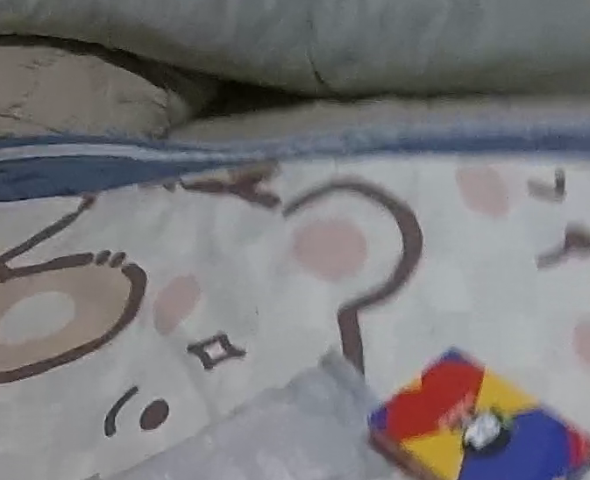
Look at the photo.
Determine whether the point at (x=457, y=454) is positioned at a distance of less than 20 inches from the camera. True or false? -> True
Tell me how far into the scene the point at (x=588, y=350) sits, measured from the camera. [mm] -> About 308 millimetres
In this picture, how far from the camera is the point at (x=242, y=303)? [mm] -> About 390 millimetres
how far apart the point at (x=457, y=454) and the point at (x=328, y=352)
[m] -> About 0.102 metres
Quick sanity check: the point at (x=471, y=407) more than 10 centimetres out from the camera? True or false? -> True
